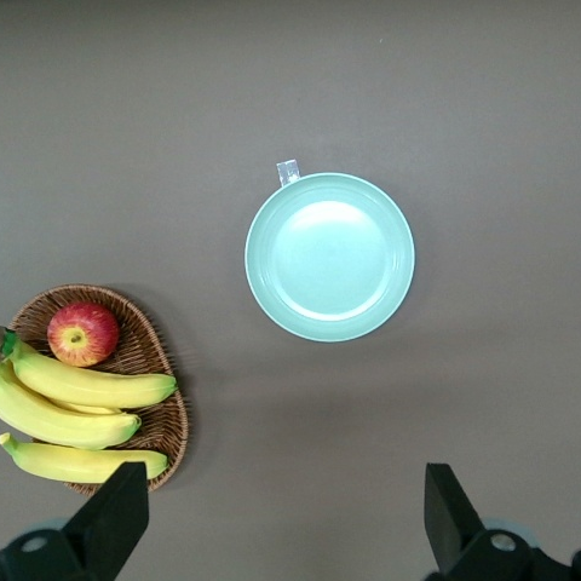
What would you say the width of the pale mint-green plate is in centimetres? 19.7 cm.
